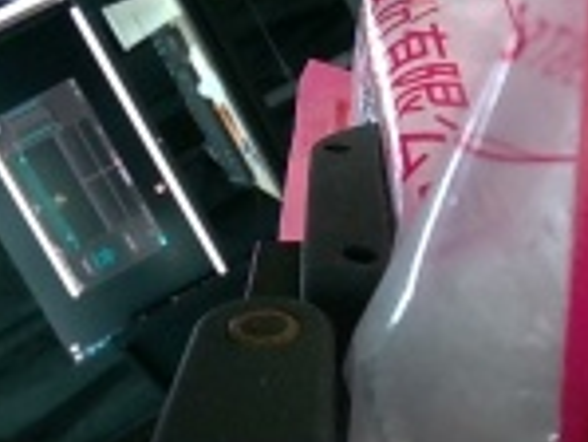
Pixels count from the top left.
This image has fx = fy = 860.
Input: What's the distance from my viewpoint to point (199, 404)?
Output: Roughly 7 centimetres
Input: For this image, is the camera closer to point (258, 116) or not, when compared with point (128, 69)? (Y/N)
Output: Y
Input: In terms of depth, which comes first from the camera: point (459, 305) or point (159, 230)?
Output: Point (459, 305)
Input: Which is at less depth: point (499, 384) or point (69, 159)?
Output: Point (499, 384)
